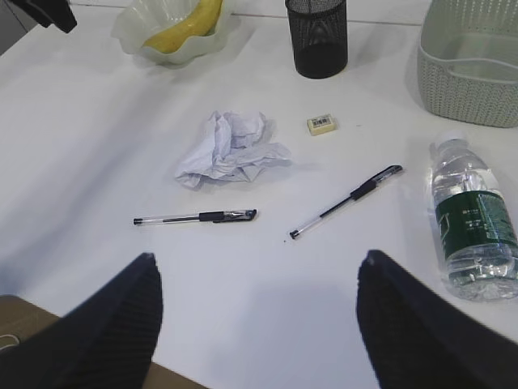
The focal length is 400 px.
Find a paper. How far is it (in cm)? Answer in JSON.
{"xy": [235, 151], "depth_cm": 47.6}
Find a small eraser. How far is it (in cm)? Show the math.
Position in the image: (320, 125)
Opposite edges: (308, 128), (334, 121)
Size in pixels = sqrt((334 - 308)^2 + (128 - 121)^2) = 27 px
Physical size ≈ 3.6 cm
Depth = focal length * physical size / size in pixels = 400 * 3.6 / 27 = 53.3 cm
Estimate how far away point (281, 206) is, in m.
0.463
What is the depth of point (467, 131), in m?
0.478
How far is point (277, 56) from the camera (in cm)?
64.7
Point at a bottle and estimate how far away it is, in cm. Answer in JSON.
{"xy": [473, 220], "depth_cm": 34.5}
